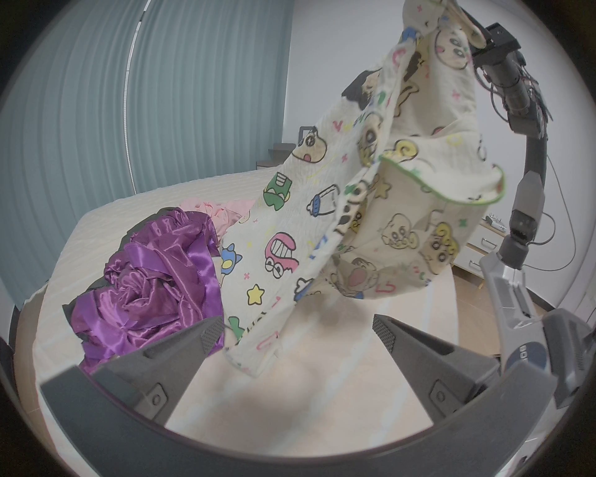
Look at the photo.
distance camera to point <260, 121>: 1.52 meters.
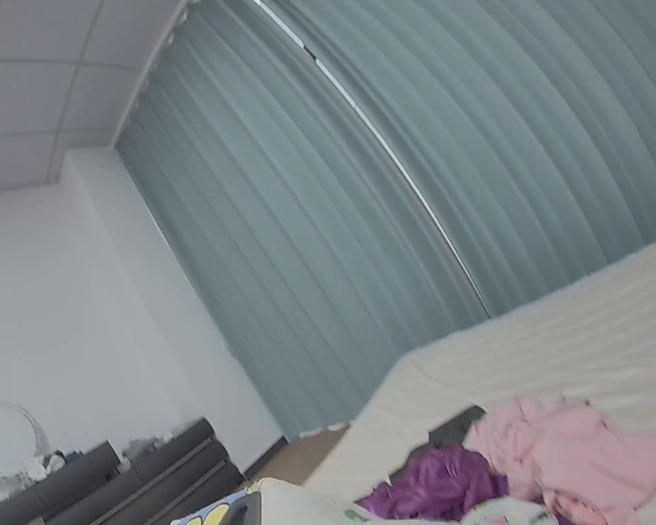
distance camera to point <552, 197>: 1.27 meters.
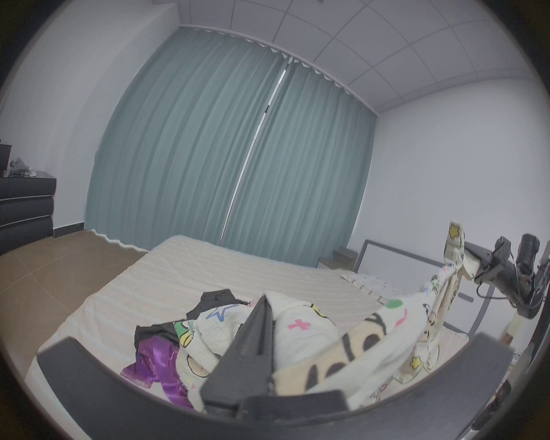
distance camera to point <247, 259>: 1.12 meters.
